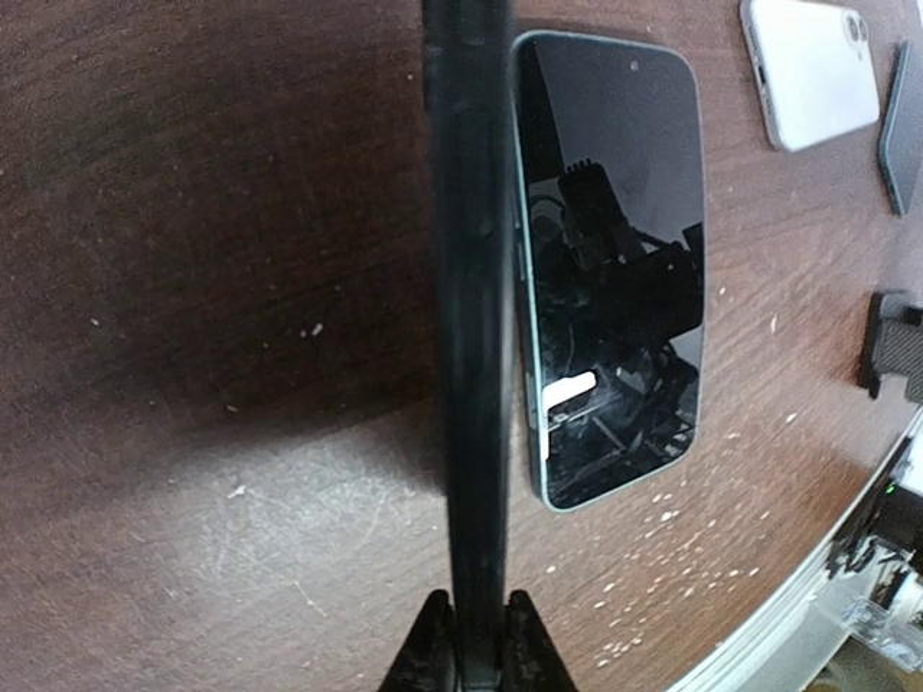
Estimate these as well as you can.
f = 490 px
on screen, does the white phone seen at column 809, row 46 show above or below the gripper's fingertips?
above
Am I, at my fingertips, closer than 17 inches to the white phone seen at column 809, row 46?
yes
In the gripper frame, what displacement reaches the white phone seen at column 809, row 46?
right: 6.2 inches / up: 6.2 inches / forward: 5.7 inches
